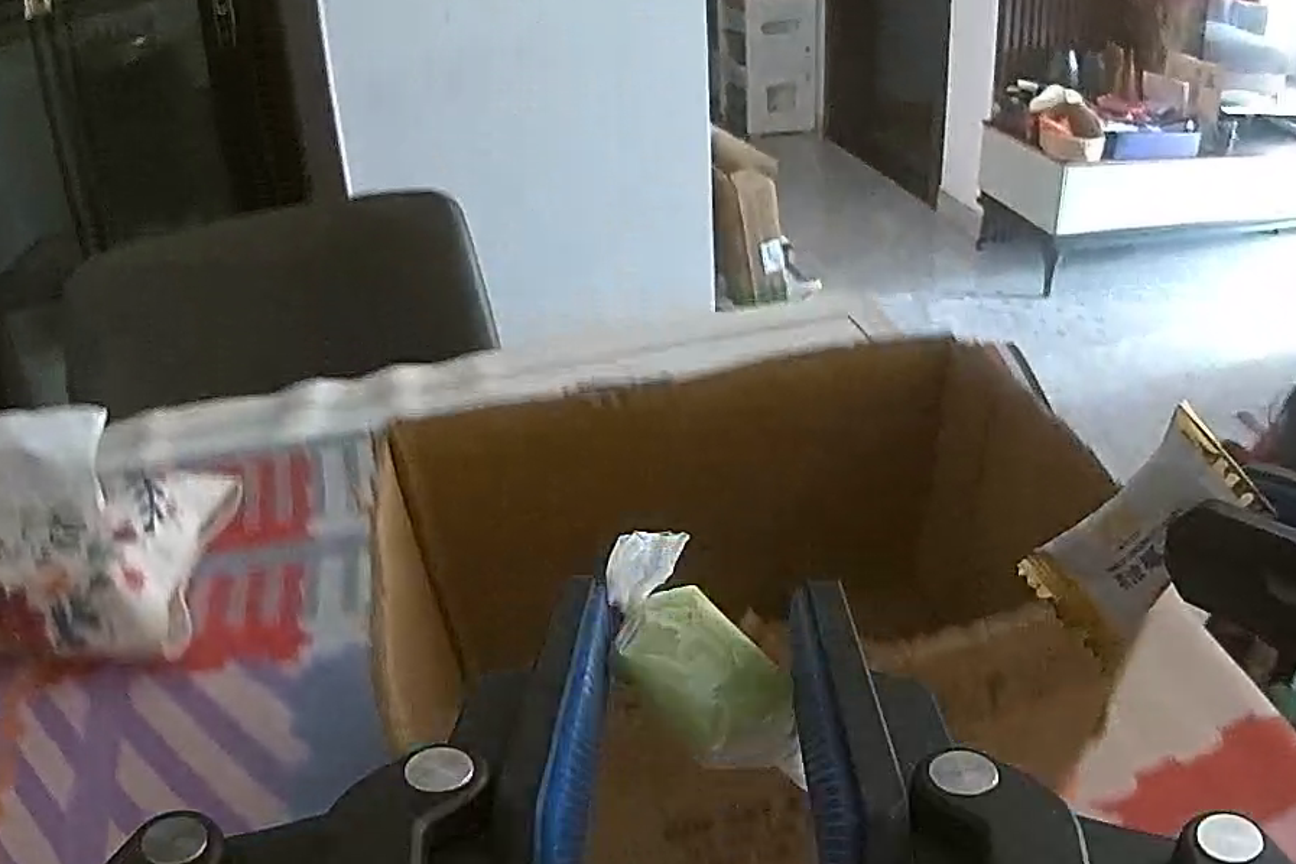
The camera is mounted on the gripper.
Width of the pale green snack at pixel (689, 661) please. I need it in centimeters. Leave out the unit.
1.7
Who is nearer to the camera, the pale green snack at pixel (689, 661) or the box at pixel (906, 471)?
pale green snack
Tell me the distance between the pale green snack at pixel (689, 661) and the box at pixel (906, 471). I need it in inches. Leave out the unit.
11.0
